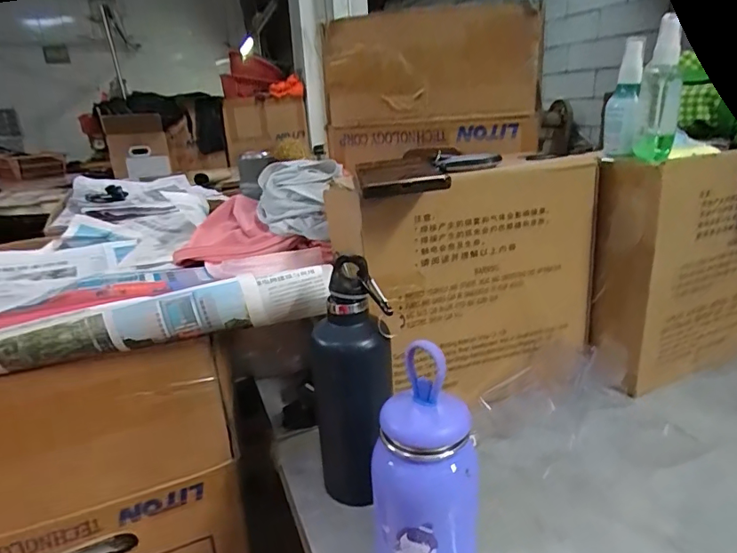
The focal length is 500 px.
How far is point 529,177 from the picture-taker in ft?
1.717

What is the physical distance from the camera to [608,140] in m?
0.566

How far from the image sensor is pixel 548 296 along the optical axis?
1.911 feet

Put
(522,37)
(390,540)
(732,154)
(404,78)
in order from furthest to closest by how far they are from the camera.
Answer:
1. (404,78)
2. (522,37)
3. (732,154)
4. (390,540)

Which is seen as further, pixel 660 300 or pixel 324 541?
pixel 660 300

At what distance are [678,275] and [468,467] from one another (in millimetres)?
387

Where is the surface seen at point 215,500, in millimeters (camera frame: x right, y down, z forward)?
(-170, 249, 554)

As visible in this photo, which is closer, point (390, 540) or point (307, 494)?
point (390, 540)

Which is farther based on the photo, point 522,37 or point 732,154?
point 522,37

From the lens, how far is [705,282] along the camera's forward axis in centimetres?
58.7

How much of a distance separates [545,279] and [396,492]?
33.4 cm

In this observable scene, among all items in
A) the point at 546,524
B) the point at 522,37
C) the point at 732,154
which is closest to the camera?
the point at 546,524

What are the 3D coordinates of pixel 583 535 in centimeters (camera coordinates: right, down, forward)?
(18.1, 21.8, 42.0)

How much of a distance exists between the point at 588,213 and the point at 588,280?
0.085 metres

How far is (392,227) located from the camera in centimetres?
49.3

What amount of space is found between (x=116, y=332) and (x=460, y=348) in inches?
13.78

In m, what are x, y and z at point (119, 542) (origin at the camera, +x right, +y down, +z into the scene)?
(-0.259, 0.277, 0.520)

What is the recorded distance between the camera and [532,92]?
2.380ft

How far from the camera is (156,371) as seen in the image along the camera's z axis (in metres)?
0.488

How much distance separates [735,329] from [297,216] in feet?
1.914

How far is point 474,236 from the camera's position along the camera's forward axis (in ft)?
1.728

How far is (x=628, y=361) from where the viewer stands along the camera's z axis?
0.579m

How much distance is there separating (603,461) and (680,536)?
0.102 m
